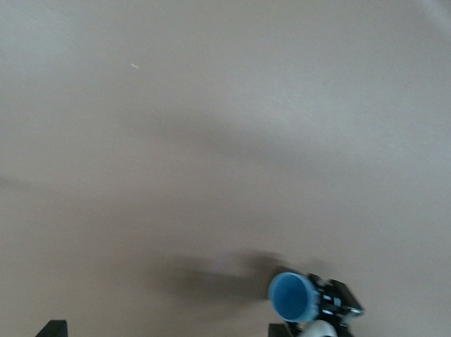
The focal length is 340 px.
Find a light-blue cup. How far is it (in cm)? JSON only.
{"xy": [293, 295], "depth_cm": 53.3}
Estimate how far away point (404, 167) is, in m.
0.587
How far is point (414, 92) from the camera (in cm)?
53.4
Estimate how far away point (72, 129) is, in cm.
44.6
